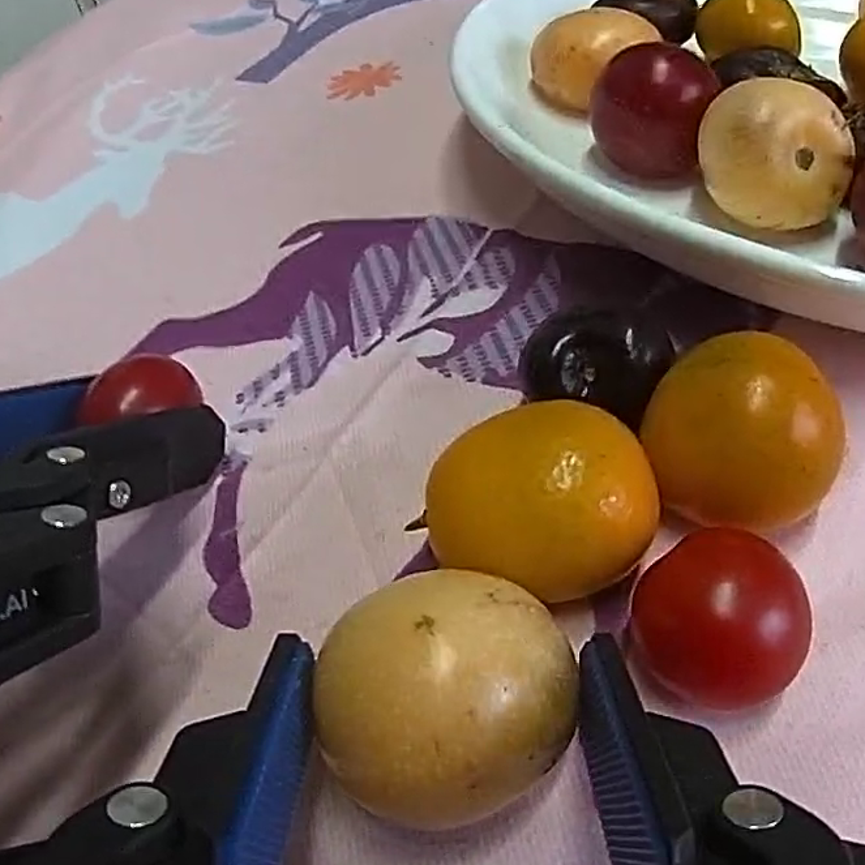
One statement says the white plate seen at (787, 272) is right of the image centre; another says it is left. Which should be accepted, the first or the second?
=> the first
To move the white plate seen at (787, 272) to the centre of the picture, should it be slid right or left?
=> left
